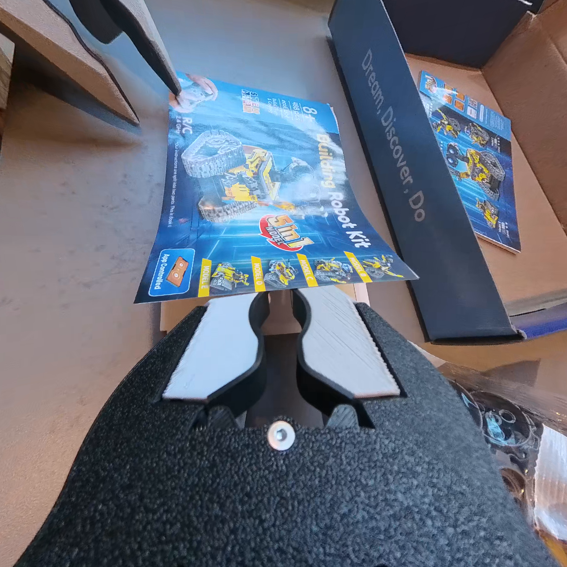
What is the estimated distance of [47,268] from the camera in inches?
4.96

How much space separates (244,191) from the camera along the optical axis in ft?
0.506

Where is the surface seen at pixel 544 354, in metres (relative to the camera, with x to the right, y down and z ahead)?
(0.221, 0.060, 0.201)

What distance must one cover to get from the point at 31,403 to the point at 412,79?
0.931ft

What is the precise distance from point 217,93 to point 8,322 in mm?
191

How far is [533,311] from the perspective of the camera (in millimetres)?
208

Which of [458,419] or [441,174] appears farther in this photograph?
[441,174]

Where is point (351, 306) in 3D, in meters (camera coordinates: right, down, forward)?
(0.028, 0.009, 0.096)

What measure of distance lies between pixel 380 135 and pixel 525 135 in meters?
0.222

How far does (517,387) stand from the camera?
150 mm

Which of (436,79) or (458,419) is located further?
(436,79)

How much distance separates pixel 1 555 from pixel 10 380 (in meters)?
0.067

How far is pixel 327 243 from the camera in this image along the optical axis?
131mm

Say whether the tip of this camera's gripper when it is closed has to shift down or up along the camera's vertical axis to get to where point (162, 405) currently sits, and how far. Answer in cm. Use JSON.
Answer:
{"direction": "down", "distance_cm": 4.5}

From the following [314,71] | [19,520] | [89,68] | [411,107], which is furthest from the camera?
[314,71]

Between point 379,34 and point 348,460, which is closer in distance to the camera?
point 348,460

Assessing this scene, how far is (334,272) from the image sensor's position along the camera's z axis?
11.3 centimetres

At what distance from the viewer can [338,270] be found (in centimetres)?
11.4

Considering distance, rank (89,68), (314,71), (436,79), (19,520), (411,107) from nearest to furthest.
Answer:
(19,520), (89,68), (411,107), (314,71), (436,79)

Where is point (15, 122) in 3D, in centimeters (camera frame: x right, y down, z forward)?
(-16.0, -9.6, 14.2)

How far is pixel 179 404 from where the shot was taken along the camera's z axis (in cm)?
6.1

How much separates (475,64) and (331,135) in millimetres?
277

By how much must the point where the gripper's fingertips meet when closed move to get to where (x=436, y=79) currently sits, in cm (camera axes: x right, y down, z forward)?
(17.0, -21.3, 11.2)

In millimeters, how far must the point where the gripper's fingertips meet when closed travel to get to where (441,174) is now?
113

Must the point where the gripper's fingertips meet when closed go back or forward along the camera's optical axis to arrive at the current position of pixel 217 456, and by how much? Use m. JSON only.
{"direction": "back", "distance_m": 0.104}

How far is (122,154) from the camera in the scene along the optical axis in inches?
6.06

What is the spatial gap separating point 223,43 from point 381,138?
0.158 metres
